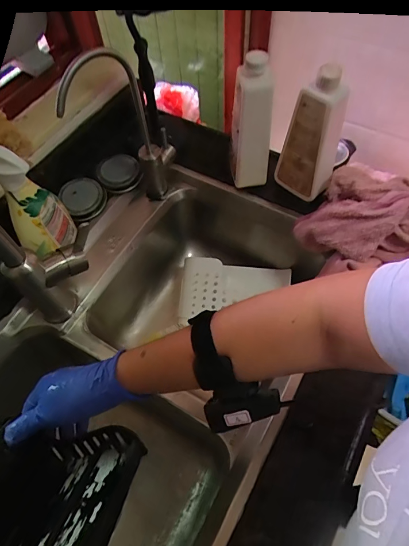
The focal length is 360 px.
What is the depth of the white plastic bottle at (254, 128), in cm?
57.6
